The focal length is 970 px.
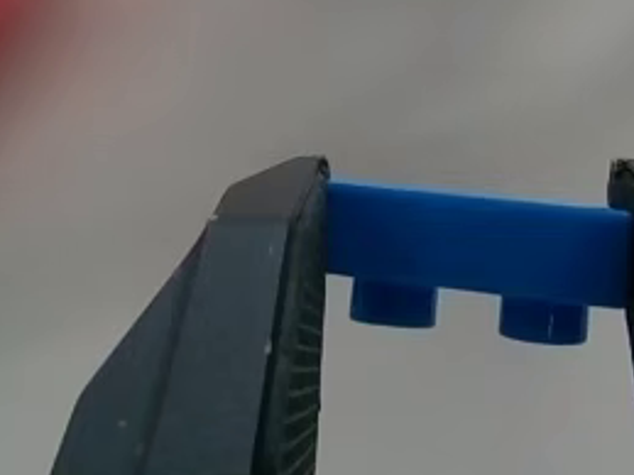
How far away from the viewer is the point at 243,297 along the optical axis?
7.2cm

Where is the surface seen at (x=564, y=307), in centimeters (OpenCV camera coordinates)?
(2.6, 0.7, 10.0)

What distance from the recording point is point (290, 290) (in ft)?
0.24

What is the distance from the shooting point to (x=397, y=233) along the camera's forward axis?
0.10m

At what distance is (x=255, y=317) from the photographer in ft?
0.23

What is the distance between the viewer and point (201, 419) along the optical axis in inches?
2.59

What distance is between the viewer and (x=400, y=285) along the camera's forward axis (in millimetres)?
101

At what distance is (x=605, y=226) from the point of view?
0.314 ft

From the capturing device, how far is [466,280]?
0.327ft

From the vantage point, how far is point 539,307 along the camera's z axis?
0.10 metres
